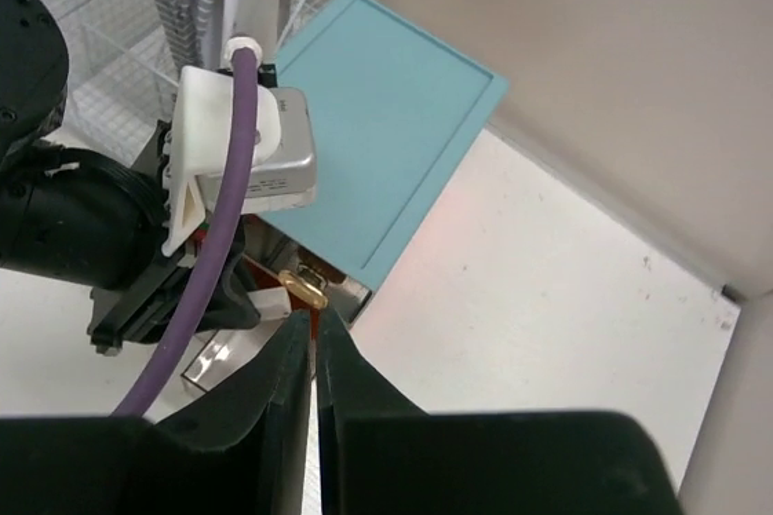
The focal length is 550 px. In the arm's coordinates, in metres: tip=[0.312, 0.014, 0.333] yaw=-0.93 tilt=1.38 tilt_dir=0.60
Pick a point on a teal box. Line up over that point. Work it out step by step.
Teal box: pixel (401, 123)
Spot straight below the gripper: (242, 469)
Error right in the image ≈ 0.091 m
Error up in the image ≈ 0.225 m
Image right, in the arm's axes = (cos(yaw), sin(yaw)) = (cos(-0.93), sin(-0.93)) = (0.598, -0.802)
Image up, in the arm's axes = (-sin(yaw), cos(yaw)) = (0.802, 0.598)
Move = error right * image right + error up * image up = 0.091 * (0.598, -0.802) + 0.225 * (0.802, 0.598) = (0.235, 0.062) m
Target = tip + move = (0.312, 0.014) + (0.235, 0.062) = (0.547, 0.076) m
Length of the move = sqrt(0.235^2 + 0.062^2) = 0.243 m
Already lined up (within 0.02 m)? 0.243 >= 0.02, so no
